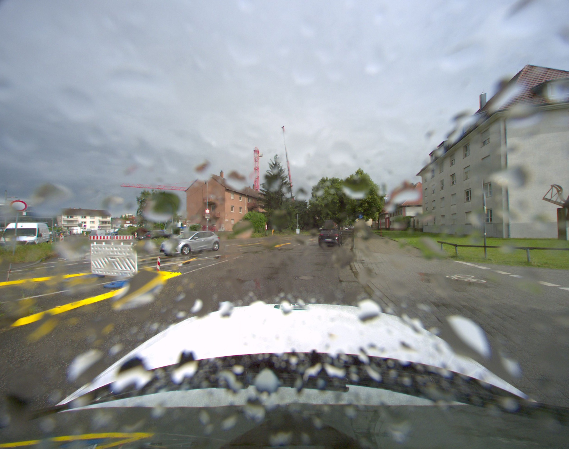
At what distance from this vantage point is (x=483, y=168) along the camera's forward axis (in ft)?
74.5

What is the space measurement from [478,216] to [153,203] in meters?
68.8

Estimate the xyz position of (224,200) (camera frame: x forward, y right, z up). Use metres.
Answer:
(41.80, -12.61, 4.47)

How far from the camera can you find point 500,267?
756 cm

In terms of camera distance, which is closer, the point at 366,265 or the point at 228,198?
the point at 366,265

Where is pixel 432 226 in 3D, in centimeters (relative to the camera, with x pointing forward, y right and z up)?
(3756, 2542, -49)

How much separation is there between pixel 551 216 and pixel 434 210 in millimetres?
18146

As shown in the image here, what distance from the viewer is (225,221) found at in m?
41.7

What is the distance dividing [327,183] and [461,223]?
149ft

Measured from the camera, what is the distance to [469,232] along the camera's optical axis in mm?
25600

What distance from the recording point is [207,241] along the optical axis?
1434 cm

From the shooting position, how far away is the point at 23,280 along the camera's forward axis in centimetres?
634

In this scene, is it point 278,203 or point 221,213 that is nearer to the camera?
point 221,213

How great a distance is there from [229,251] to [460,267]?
41.0 feet

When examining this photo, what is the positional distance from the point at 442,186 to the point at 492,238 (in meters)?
16.6

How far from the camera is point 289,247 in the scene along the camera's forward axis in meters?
16.9

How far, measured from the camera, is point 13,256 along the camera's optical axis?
10494mm

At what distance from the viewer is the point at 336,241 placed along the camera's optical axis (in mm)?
16496

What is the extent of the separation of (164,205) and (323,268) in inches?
2581

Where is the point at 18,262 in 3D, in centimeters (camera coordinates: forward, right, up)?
(1026, -1299, -188)

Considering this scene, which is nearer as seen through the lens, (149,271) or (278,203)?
(149,271)

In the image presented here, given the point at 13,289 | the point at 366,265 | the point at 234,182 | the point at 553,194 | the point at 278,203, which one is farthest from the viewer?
the point at 234,182

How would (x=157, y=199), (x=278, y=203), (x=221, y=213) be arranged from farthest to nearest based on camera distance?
(x=157, y=199)
(x=278, y=203)
(x=221, y=213)
